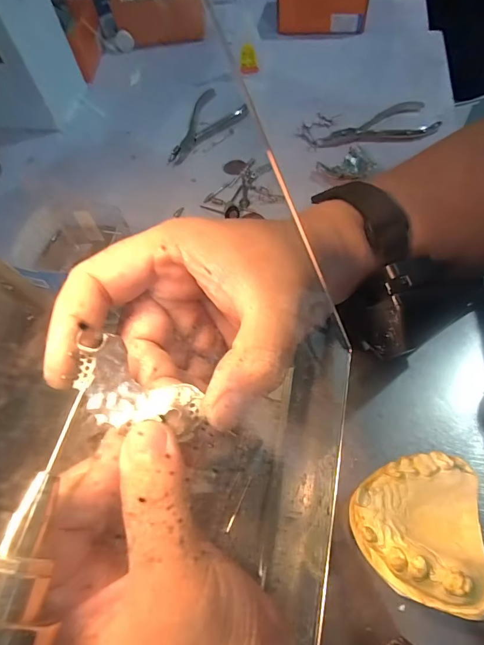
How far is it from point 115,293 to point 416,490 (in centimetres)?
17.9

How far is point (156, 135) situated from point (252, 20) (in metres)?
0.311

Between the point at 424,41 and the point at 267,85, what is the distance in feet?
0.721

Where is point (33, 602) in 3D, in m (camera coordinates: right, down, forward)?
(-0.057, 0.077, 0.103)

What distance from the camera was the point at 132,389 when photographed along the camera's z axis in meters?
0.149

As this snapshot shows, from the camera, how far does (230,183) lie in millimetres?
372

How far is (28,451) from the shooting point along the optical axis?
0.190 m

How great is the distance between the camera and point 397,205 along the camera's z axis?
21.1 cm

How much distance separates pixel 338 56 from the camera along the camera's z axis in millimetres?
503

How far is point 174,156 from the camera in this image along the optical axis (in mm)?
403

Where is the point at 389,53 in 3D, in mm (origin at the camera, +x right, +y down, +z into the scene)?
(191, -344, 494)

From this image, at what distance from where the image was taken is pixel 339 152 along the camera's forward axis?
0.389 metres

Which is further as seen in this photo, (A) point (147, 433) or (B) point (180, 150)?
(B) point (180, 150)

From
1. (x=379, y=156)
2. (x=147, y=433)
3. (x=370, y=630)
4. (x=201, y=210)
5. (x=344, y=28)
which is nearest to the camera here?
(x=147, y=433)

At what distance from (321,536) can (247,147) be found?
0.362 meters

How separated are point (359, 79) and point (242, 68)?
0.477 ft

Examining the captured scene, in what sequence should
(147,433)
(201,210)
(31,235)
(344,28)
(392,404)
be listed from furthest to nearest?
(344,28)
(201,210)
(31,235)
(392,404)
(147,433)

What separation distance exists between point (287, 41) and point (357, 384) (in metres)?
0.505

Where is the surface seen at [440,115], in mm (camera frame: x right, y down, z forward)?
(213, -221, 409)

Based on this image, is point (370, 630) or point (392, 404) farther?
point (392, 404)

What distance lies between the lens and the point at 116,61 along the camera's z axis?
532 mm

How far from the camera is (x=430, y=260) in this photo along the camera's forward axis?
22.0cm

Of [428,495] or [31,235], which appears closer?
[428,495]
